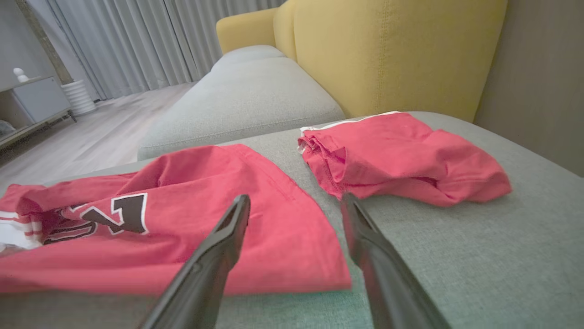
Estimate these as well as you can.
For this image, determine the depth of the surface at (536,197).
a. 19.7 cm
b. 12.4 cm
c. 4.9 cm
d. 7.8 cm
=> a
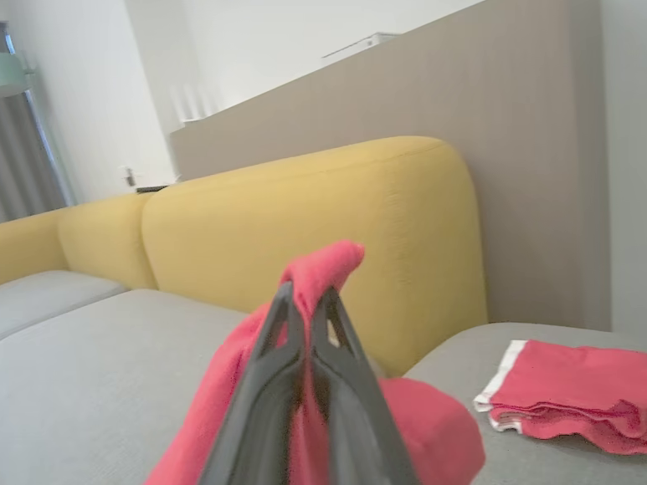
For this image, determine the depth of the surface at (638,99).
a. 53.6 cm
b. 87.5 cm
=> b
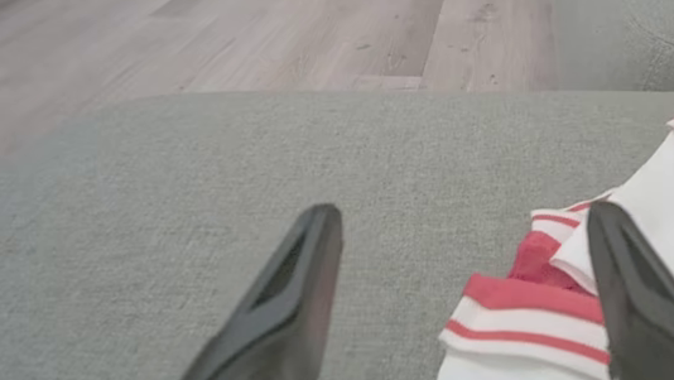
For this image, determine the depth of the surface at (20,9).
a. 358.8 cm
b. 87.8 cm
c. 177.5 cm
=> c
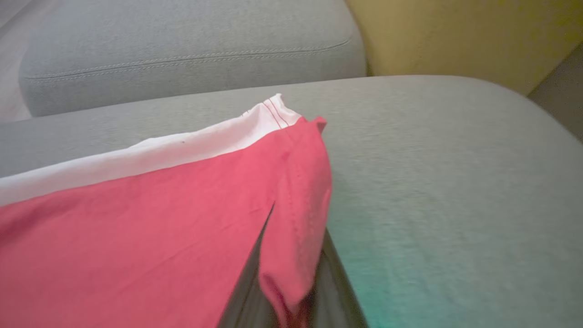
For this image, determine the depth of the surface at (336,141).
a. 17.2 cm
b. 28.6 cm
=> a
